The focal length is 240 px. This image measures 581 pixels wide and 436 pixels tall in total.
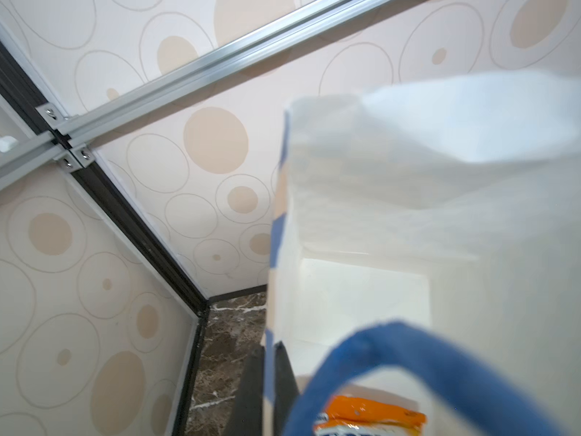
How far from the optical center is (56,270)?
310mm

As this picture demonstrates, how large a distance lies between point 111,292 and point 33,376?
0.142m

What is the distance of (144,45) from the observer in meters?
0.299

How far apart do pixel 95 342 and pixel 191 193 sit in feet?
0.861

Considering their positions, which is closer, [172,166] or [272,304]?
[272,304]

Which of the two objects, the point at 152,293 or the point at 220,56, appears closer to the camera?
the point at 220,56

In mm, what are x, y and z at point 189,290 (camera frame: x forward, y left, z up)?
(551, 240, -159)

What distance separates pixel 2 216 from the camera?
26.5 centimetres

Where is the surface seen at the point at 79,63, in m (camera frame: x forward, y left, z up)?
(0.300, 0.284, 0.195)

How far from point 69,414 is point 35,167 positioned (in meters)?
0.304

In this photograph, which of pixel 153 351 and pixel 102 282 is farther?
pixel 153 351

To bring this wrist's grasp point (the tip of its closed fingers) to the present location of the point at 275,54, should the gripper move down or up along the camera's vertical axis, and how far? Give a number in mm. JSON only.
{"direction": "up", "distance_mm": 238}

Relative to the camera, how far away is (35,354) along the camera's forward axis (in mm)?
264

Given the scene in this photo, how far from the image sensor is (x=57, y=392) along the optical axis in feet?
0.910

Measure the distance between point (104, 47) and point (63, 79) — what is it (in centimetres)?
7.8

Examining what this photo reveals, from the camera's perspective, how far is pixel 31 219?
0.967ft

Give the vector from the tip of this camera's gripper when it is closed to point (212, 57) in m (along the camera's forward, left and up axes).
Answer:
(0.198, 0.086, 0.236)

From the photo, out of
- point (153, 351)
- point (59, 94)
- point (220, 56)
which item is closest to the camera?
point (220, 56)

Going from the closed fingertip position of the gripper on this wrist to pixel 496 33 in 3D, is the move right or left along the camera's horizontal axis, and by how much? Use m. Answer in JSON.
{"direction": "right", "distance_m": 0.273}

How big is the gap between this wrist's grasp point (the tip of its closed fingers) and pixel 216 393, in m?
0.418

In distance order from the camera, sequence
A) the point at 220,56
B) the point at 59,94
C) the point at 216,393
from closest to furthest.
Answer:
the point at 220,56 < the point at 59,94 < the point at 216,393

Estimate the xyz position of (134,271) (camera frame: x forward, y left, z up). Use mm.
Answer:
(447, 306, -98)

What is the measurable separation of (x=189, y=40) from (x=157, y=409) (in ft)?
1.849

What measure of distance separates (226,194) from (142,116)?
0.174 meters

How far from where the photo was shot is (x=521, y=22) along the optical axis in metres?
0.339

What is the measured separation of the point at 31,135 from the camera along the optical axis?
30.5 centimetres

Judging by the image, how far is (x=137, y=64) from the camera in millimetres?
309
